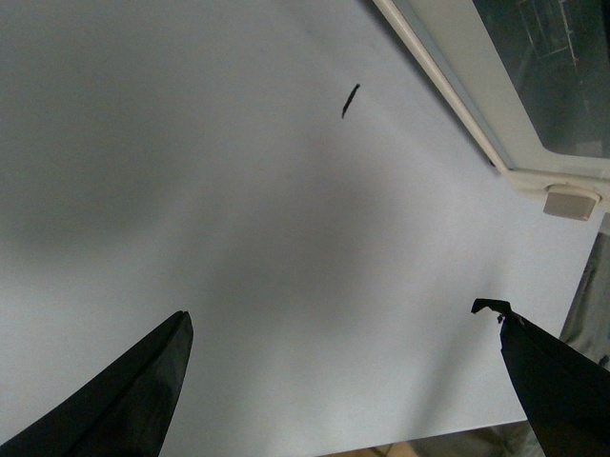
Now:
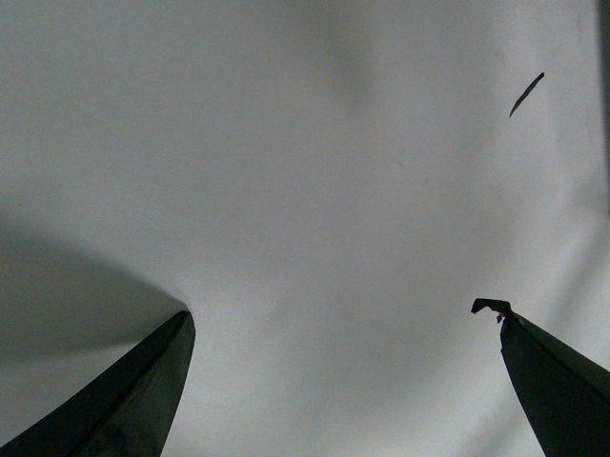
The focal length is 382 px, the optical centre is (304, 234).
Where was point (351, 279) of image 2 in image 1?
[268, 261]
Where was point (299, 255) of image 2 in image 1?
[224, 252]
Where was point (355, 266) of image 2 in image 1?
[268, 252]
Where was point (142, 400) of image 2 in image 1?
on the gripper
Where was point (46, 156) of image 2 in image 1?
[54, 227]
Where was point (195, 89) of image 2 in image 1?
[129, 170]
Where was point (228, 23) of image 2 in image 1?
[139, 129]
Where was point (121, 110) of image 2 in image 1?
[90, 193]
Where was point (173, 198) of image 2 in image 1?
[132, 234]
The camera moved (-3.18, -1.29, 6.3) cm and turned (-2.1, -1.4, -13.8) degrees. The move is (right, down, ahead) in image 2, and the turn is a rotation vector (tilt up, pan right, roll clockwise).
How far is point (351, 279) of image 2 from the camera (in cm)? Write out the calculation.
Match in image 1: (268, 261)
Lens distortion: small
With the camera's turn undone = (268, 261) rotated by (2.1, 1.4, 13.8) degrees = (274, 239)
Shift in x = 274 - 351 = -77 px
Pixels from centre = 274 - 304 = -30 px
Depth = (focal length * move right - pixels from centre * move ahead) / shift = (382 * (-3.18) - (-30) * 6.3) / (-77) = (-1214.76 - (-189)) / (-77) = -1025.76 / (-77) = 13.3 cm
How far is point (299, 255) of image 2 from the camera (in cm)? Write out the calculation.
Match in image 1: (224, 252)
Lens distortion: small
With the camera's turn undone = (224, 252) rotated by (2.1, 1.4, 13.8) degrees = (233, 220)
Shift in x = 233 - 299 = -66 px
Pixels from centre = 233 - 304 = -71 px
Depth = (focal length * move right - pixels from centre * move ahead) / shift = (382 * (-3.18) - (-71) * 6.3) / (-66) = (-1214.76 - (-447.3)) / (-66) = -767.46 / (-66) = 11.6 cm
